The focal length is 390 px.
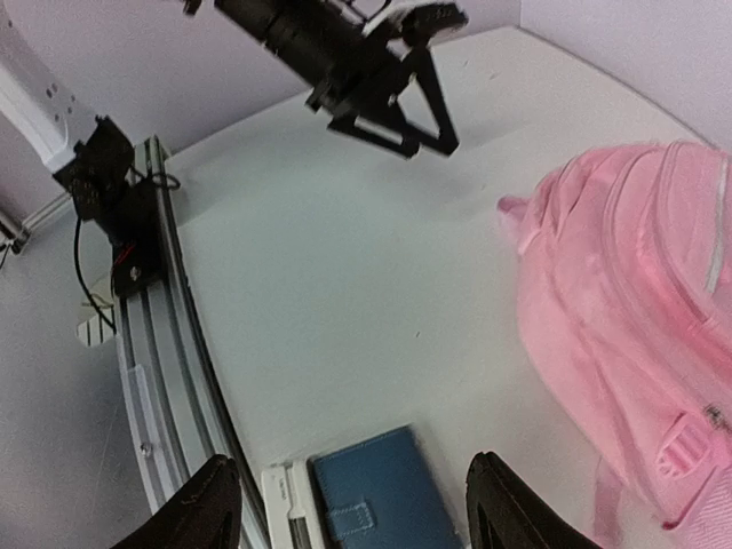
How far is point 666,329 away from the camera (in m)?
0.185

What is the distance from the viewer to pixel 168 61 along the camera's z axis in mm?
474

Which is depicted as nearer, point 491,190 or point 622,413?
point 622,413

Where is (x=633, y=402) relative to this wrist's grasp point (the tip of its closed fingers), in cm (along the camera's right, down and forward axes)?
(17.3, 3.0, 10.7)

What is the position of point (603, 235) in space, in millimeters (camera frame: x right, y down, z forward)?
(168, -28, 233)

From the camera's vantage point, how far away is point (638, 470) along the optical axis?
192 mm

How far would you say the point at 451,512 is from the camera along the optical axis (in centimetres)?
24.3

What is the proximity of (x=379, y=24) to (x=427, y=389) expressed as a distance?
27.0 centimetres

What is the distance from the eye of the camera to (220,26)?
0.470 metres

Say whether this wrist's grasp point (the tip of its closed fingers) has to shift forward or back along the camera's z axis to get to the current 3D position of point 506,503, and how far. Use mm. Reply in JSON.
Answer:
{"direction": "back", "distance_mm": 24}

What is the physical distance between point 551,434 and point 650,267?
0.472 ft

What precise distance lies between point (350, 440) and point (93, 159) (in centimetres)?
35.6

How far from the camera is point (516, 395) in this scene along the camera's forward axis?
28.3cm

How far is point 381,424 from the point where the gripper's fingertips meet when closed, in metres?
0.208

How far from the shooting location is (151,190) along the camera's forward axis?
47.1 cm

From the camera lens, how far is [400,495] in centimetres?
24.2

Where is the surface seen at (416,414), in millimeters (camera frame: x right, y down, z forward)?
(46, 108, 290)

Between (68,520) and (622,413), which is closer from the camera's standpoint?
(622,413)

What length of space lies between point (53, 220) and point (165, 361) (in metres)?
0.415

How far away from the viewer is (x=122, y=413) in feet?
1.044

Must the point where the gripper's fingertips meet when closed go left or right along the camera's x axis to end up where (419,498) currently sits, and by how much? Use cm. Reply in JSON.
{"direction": "right", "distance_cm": 4.0}

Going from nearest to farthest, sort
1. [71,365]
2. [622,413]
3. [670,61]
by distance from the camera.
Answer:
1. [622,413]
2. [71,365]
3. [670,61]

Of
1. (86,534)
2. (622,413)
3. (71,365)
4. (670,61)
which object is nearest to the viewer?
(622,413)

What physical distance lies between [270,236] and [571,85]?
503 mm

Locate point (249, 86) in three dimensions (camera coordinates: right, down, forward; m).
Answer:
(-0.172, -0.302, 0.564)

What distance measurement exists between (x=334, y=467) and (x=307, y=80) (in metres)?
0.278

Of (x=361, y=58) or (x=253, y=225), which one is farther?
(x=253, y=225)
